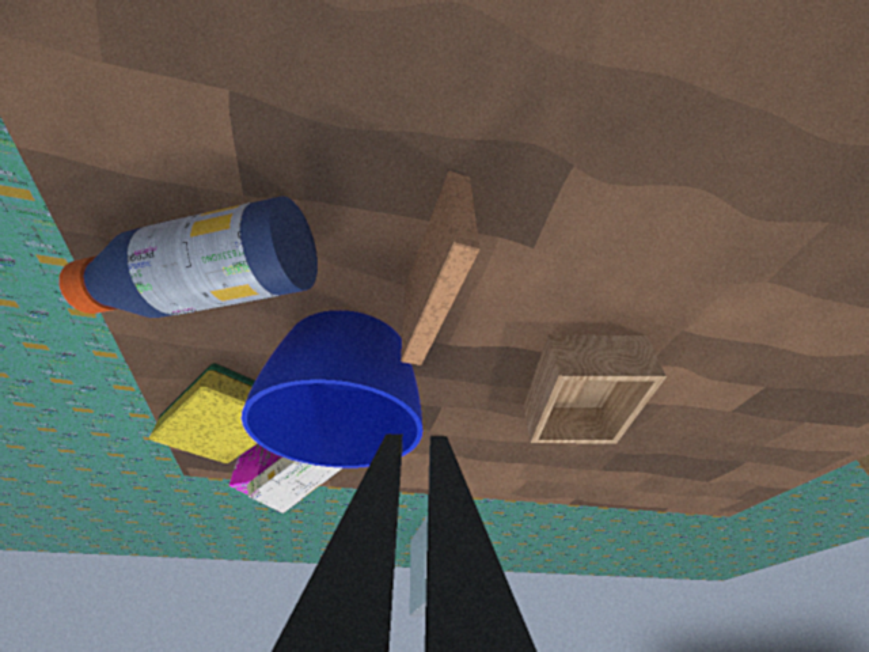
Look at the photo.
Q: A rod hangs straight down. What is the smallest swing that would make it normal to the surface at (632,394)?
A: 90 degrees
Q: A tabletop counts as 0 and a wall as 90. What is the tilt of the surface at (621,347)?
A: 90 degrees
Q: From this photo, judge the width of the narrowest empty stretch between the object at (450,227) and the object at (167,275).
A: 5 centimeters
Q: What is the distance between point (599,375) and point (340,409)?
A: 20 centimeters
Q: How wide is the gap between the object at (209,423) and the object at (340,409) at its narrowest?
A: 3 centimeters
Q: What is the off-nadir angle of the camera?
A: 48 degrees
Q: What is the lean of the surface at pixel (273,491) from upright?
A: 62 degrees
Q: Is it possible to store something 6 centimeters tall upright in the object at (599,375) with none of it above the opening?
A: no
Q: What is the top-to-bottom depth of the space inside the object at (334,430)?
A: 6 centimeters
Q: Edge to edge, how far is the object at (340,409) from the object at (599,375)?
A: 9 centimeters
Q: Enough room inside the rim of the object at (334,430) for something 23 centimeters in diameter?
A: no
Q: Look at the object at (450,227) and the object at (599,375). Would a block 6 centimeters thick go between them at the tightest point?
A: yes
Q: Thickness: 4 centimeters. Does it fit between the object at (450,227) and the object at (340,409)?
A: no
